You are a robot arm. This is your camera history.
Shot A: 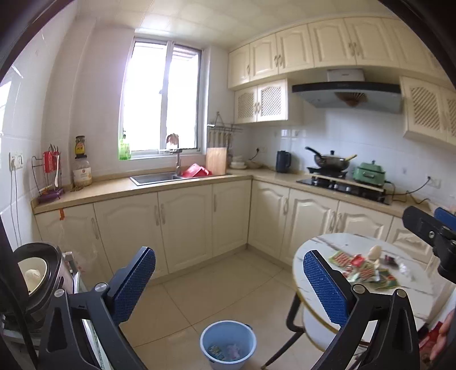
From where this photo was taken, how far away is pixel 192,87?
185 cm
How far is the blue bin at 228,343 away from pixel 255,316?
33 cm
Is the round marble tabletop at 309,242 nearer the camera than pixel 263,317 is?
yes
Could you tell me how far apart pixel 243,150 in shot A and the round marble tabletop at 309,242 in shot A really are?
187 cm
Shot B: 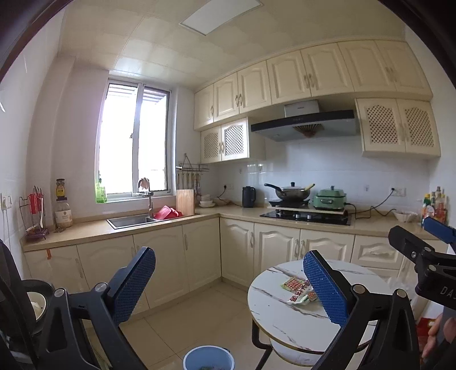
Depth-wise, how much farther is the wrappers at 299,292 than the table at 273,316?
10 cm
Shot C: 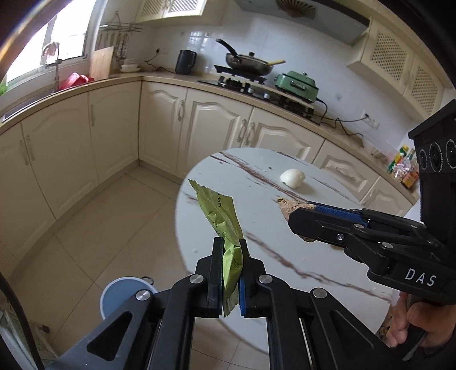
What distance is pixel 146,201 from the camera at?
125 cm
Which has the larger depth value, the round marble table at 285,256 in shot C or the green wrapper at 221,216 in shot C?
the round marble table
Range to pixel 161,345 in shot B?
89 cm
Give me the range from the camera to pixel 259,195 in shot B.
215 cm
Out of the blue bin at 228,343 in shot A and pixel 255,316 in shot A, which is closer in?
the blue bin at 228,343 in shot A
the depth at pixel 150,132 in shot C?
117 cm
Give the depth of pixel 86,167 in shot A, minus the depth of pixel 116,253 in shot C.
21 cm
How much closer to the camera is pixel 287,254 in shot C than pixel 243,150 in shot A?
201 cm
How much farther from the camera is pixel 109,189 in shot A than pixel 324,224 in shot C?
88 cm
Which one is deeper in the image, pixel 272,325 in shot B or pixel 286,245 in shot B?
pixel 286,245 in shot B
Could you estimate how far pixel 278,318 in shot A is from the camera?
100 cm
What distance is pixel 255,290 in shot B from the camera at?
52 cm
